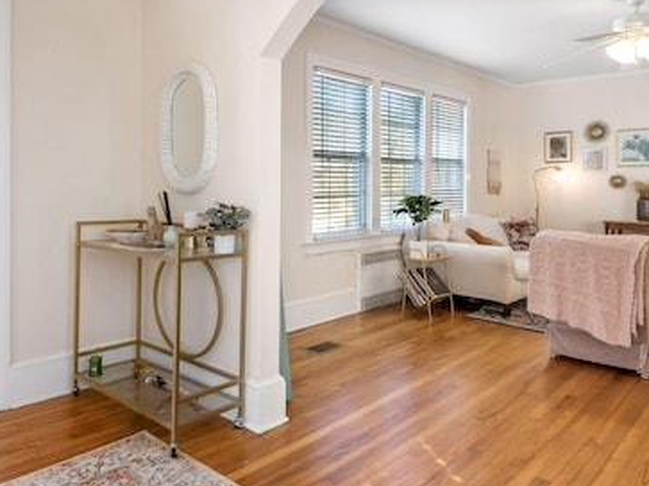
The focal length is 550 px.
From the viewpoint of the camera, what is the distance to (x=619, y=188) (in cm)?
752

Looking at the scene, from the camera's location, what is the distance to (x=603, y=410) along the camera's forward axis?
3350 millimetres

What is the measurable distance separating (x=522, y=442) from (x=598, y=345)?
1465 mm

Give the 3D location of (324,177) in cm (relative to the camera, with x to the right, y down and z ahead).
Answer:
(-1, -61, 511)

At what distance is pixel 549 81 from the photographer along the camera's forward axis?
307 inches

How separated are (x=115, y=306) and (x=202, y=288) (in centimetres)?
70

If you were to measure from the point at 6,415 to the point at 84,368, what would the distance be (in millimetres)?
493

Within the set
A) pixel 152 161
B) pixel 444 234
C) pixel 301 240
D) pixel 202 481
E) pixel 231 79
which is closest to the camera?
pixel 202 481

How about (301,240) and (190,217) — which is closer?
(190,217)

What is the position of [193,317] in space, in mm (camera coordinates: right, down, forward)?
(-762, 421, 3200)

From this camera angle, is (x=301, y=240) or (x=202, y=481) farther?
(x=301, y=240)

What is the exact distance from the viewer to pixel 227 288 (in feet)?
9.85

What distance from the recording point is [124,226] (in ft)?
11.2

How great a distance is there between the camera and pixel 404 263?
19.4ft

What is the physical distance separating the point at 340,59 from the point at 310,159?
1.02 meters

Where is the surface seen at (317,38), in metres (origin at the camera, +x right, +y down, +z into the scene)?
(-0.07, -1.83, 4.81)

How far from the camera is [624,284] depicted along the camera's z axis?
12.1 ft

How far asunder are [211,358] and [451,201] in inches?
186

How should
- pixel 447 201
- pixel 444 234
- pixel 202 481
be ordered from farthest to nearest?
pixel 447 201
pixel 444 234
pixel 202 481

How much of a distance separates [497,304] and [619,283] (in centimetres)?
222

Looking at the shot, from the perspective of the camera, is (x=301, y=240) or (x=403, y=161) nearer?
(x=301, y=240)

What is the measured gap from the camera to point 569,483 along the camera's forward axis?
8.29 feet

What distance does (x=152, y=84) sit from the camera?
3.31m
